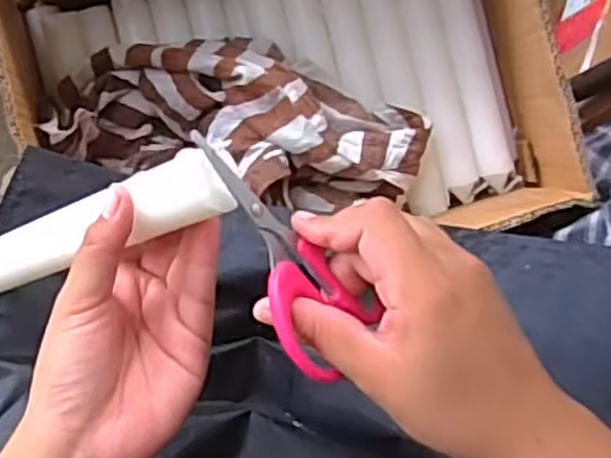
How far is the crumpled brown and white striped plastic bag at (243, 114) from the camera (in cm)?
56.8
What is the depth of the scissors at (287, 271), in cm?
31.9
